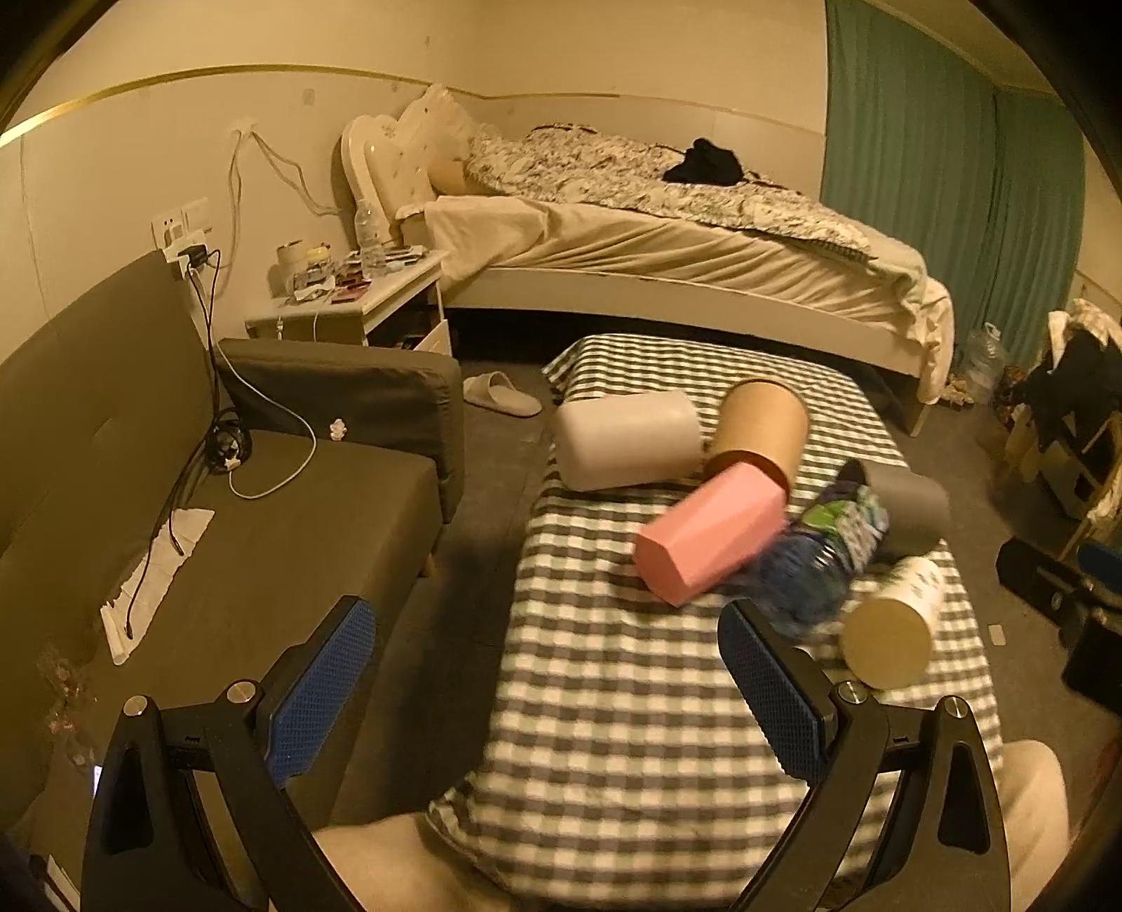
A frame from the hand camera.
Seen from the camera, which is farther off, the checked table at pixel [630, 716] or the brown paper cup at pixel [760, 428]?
the brown paper cup
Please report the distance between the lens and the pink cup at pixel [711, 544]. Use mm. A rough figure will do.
242 mm
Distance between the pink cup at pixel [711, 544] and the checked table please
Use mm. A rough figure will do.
111 mm
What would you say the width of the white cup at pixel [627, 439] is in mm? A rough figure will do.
68 mm
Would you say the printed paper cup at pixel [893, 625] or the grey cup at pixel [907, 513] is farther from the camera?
the grey cup
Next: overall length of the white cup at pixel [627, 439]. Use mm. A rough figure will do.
108 mm
